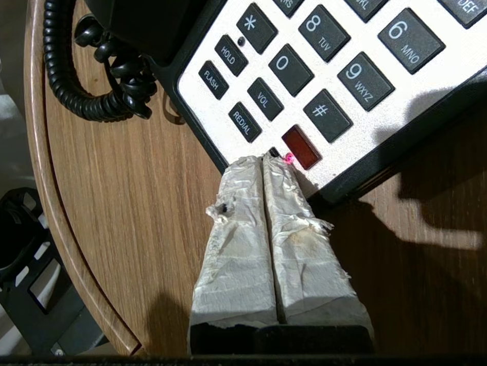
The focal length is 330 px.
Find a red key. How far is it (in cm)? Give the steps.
Pixel: (301, 146)
Endpoints: (288, 130), (313, 164)
Apparent size = √((313 − 288)² + (164 − 130)²) = 42 px
Real size ≈ 1.6 cm
Distance = focal length × real size ÷ apparent size = 330 × 1.6 ÷ 42 = 12.6 cm
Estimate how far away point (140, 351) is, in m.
0.227
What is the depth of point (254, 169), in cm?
11.7
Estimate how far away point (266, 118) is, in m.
0.130
